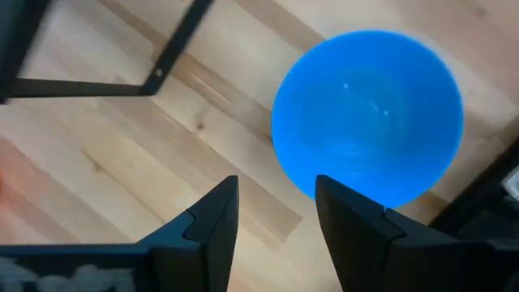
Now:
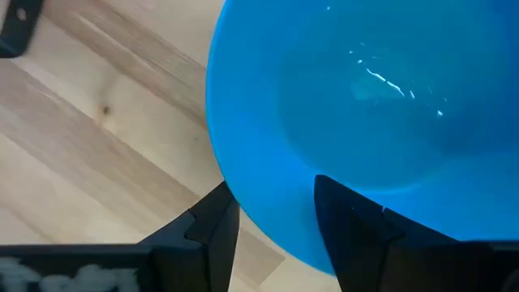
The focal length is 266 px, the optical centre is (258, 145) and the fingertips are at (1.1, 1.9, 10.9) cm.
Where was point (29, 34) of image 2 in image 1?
[161, 83]
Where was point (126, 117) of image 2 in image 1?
[212, 131]
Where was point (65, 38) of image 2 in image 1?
[182, 86]
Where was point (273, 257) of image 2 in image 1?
[293, 217]
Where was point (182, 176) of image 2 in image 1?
[242, 166]
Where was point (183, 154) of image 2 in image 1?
[245, 153]
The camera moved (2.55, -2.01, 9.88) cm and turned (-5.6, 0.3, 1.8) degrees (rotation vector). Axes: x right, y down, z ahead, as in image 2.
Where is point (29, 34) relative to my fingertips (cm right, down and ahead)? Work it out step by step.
Match in image 1: (161, 83)
Lens distortion: small
Corrected for the turn = (161, 83) rotated by (5.6, -0.3, -1.8) degrees = (154, 58)
Disparity in x = 154 - 29 = 125 px
Pixels from centre = 154 - 258 = -104 px
Depth = (focal length × move right - pixels from centre × move ahead) / disparity = (266 × 2.55 - (-104) × 9.88) / 125 = (678.3 - (-1027.52)) / 125 = 1705.82 / 125 = 13.6 cm
Right of the camera = (x - centre x) × depth / focal length = (29 - 258) × 13.6 / 266 = -11.7 cm
Down from the camera = (y - centre y) × depth / focal length = (34 - 145) × 13.6 / 266 = -5.7 cm
From the fingertips = (right, down, depth) - fingertips = (-11.7, -5.7, 13.6) - (1.1, 1.9, 10.9) = (-12.8, -7.6, 2.7) cm
Between the fingers? no
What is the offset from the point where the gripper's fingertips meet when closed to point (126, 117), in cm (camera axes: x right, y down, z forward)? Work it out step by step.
Match in image 1: (212, 131)
Lens distortion: small
Corrected for the turn = (212, 131) rotated by (5.6, -0.3, -1.8) degrees = (209, 106)
Disparity in x = 209 - 126 = 83 px
Pixels from centre = 209 - 258 = -49 px
Depth = (focal length × move right - pixels from centre × move ahead) / disparity = (266 × 2.55 - (-49) × 9.88) / 83 = (678.3 - (-484.12)) / 83 = 1162.42 / 83 = 14.0 cm
Right of the camera = (x - centre x) × depth / focal length = (126 - 258) × 14.0 / 266 = -6.9 cm
Down from the camera = (y - centre y) × depth / focal length = (117 - 145) × 14.0 / 266 = -1.5 cm
From the fingertips = (right, down, depth) - fingertips = (-6.9, -1.5, 14.0) - (1.1, 1.9, 10.9) = (-8.0, -3.4, 3.1) cm
Between the fingers? no
